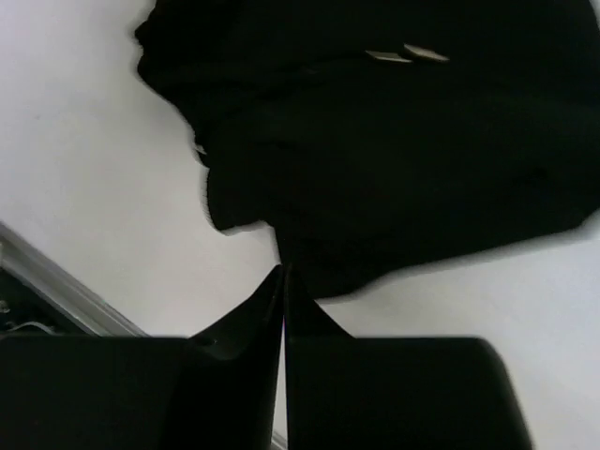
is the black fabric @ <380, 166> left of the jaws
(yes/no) no
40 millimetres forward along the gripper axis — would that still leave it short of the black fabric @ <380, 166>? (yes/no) yes
